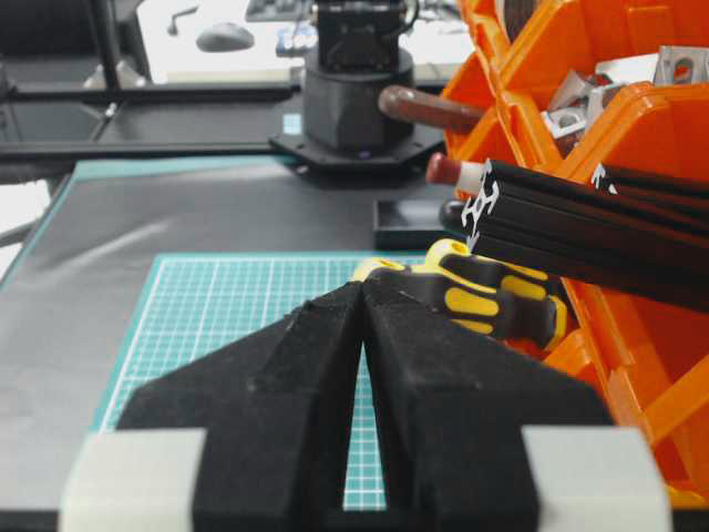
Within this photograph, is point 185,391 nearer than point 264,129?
Yes

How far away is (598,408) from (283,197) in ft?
2.121

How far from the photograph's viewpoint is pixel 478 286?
1.025 feet

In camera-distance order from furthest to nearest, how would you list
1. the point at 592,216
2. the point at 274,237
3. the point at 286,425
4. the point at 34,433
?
1. the point at 274,237
2. the point at 34,433
3. the point at 592,216
4. the point at 286,425

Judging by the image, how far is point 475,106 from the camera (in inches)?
19.28

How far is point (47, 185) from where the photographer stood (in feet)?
2.479

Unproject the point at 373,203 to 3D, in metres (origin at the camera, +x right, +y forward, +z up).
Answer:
(0.022, 0.679, 0.068)

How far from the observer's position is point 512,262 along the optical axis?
0.189 meters

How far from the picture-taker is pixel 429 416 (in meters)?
0.084

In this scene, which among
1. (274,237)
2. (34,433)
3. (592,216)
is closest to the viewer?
(592,216)

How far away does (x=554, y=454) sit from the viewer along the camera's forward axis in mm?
73

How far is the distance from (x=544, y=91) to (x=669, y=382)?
0.578 ft

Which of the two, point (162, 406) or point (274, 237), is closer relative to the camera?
point (162, 406)

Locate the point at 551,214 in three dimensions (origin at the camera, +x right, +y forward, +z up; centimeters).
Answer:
(5.1, 18.2, 1.6)

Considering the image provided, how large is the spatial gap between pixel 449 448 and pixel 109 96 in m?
0.928

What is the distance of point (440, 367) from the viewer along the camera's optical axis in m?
0.095

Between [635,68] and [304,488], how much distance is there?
0.804 ft

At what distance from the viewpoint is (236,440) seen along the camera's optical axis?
7.7 cm

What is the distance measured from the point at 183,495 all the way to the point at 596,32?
0.922 feet

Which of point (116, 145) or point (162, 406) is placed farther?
point (116, 145)

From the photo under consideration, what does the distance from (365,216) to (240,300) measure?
16.6 centimetres

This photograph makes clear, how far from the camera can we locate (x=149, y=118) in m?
0.880

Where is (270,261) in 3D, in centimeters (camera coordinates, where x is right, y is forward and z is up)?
(-6.9, 62.8, 1.3)
